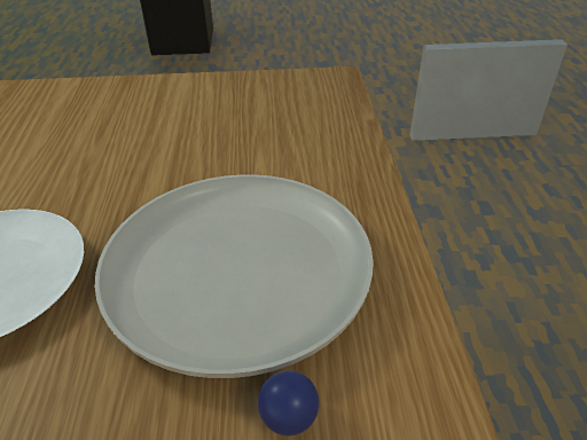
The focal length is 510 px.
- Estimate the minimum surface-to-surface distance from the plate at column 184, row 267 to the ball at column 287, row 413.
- Approximately 0.5 centimeters
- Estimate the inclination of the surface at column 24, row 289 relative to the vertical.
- Approximately 90°
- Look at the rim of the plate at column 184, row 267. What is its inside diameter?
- Approximately 22.0 centimeters
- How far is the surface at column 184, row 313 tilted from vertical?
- Approximately 90°
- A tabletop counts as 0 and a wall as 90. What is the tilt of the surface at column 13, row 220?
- Approximately 30°
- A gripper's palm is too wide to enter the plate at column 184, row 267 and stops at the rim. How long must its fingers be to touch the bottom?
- Approximately 2.0 centimeters
